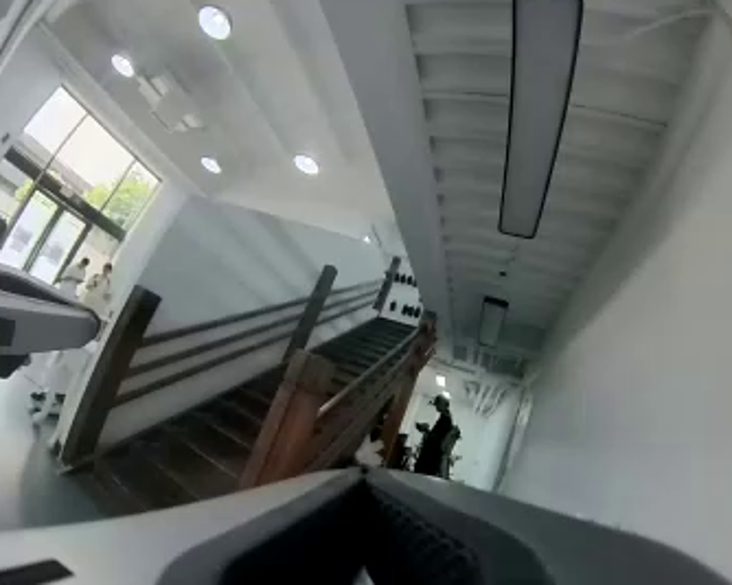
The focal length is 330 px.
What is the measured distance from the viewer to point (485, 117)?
1499 millimetres

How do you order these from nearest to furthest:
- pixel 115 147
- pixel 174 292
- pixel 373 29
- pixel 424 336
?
pixel 373 29 → pixel 174 292 → pixel 424 336 → pixel 115 147

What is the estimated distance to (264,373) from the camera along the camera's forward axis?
11.085 feet

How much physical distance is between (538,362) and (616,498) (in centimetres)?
283.6

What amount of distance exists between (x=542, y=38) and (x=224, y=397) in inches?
127.43

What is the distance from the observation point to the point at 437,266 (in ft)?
8.943

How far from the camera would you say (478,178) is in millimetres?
1897

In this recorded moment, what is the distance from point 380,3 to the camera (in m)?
1.008

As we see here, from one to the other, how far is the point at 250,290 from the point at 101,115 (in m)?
5.972

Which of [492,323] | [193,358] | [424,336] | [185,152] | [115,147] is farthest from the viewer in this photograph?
[185,152]

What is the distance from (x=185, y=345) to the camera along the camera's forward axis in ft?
7.965

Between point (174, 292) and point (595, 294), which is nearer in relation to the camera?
point (595, 294)

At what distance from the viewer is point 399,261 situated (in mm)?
6562

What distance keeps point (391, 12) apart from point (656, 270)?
143.2 centimetres

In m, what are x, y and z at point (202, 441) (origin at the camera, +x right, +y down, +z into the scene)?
(-1.215, 1.092, 2.179)

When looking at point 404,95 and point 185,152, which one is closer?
point 404,95

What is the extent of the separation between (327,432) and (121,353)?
145.4 centimetres

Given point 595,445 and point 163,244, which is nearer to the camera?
point 595,445

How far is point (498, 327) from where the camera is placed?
2.907 meters

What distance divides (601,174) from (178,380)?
314.7 cm

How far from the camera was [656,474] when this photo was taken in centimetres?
65.9

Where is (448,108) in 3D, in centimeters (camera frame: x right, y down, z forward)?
(40.8, -93.0, 153.6)

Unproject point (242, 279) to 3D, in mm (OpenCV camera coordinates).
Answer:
(-1121, -125, 2909)
